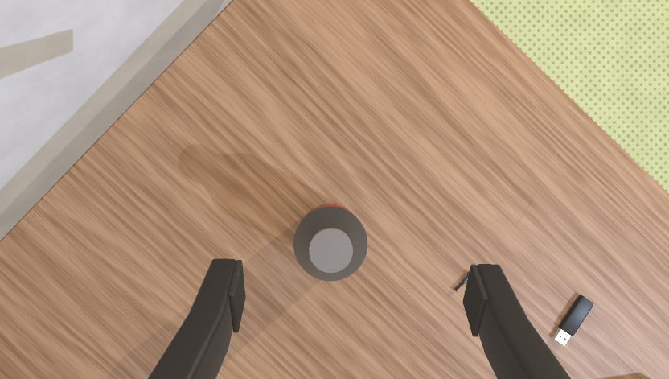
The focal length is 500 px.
distance the bottle at column 330, row 242 and point column 240, row 75
Tell me briefly. roughly 0.220 metres
Which is farther away in this picture, the bolt at column 461, row 282 or the bottle at column 330, row 242? Tell me briefly. I think the bolt.
How far away from the viewer does the USB stick at column 572, row 319 sit? Tell me briefly. About 0.473 metres.
Tell me how far into the scene point column 240, row 75 sits, measured from the camera. Tell me briefly. Around 0.476 metres.
Estimate depth: point column 329, row 370. Tell me briefly. It's 0.478 metres away.
Tell me the distance from the viewpoint to point column 614, row 134. Tell me briefly. Point column 614, row 134 sits about 1.360 metres away.
